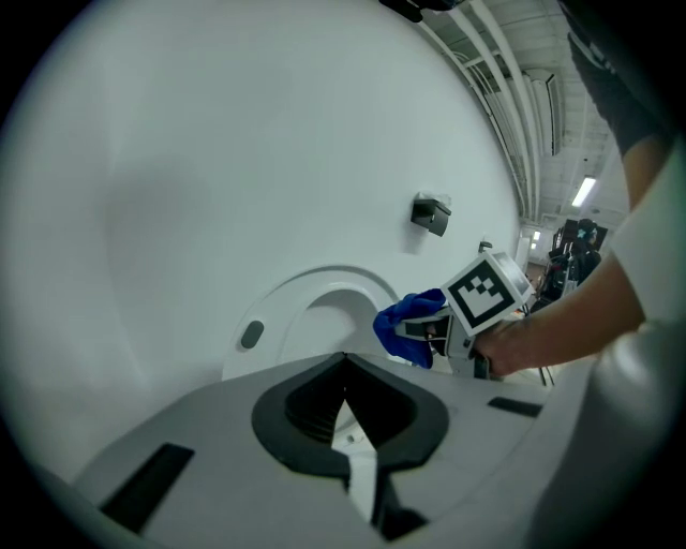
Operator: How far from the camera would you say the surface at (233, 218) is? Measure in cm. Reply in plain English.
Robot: It's about 35.7 cm away.
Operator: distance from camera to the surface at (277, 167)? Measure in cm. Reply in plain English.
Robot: Depth: 37.2 cm.
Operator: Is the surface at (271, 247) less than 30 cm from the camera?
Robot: No.
